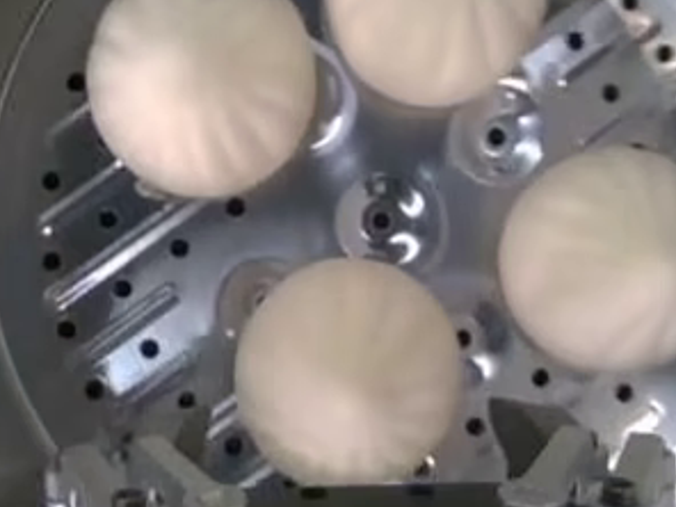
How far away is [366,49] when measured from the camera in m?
0.24

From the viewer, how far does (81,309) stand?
26.7cm

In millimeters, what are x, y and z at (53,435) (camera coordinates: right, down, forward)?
(-100, 63, 261)

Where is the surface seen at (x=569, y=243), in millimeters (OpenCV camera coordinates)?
(73, -3, 238)

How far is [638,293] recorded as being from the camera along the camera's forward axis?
0.755ft

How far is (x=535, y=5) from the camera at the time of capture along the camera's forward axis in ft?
0.77

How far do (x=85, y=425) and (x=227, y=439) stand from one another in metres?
0.05

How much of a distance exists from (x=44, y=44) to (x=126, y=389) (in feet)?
0.41

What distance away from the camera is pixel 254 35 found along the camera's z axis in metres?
0.23

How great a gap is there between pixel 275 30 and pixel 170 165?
0.05 metres

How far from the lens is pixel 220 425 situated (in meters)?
0.27

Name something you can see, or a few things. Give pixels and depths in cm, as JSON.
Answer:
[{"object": "tray", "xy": [375, 222], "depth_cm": 27.0}]

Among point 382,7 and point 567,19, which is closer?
point 382,7

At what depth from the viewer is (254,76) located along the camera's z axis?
229mm

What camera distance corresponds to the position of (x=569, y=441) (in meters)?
0.18

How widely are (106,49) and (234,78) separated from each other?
4.1 cm

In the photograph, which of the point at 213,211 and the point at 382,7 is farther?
the point at 213,211

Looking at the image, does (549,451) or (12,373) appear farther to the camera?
(12,373)
